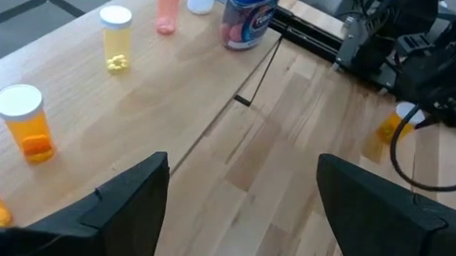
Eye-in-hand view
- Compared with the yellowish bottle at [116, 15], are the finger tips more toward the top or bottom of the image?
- bottom
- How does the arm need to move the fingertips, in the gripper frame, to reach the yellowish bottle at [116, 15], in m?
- left 0.102 metres, up 0.045 metres, forward 0.186 metres
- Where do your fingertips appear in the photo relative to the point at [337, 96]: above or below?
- below
